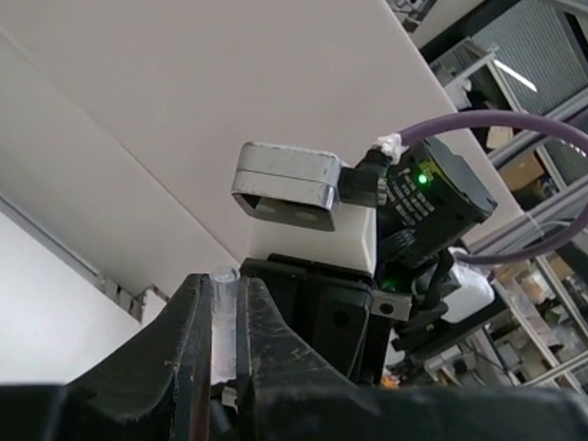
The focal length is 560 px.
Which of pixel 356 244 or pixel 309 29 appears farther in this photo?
pixel 309 29

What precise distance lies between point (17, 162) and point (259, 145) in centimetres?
65.5

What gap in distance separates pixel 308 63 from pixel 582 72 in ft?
12.584

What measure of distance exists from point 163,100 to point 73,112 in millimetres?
125

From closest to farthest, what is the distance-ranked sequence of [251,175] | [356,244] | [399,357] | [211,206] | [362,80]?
1. [251,175]
2. [356,244]
3. [399,357]
4. [362,80]
5. [211,206]

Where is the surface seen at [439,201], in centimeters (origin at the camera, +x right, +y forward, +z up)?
(7.5, 29.8, 1.0)

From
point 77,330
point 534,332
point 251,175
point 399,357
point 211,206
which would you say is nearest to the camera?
point 251,175

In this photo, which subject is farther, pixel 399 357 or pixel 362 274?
pixel 399 357

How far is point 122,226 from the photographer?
2.770 feet

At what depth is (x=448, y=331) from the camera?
59.2 centimetres

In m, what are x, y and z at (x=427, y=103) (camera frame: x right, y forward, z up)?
(0.183, 0.792, 0.161)

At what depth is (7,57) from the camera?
27.41 inches

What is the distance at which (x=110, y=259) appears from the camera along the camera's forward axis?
0.864 metres

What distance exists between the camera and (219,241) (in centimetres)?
89.3

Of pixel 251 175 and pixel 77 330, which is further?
pixel 77 330

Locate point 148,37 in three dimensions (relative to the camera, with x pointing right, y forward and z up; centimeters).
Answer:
(-18.9, 70.9, 23.5)

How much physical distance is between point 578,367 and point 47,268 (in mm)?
4856

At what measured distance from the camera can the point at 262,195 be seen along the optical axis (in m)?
0.219

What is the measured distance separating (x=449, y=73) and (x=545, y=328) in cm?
223.0

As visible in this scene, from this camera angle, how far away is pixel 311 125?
2.603ft

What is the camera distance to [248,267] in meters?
0.252

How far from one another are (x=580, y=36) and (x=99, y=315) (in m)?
3.987

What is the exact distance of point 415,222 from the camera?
11.99 inches
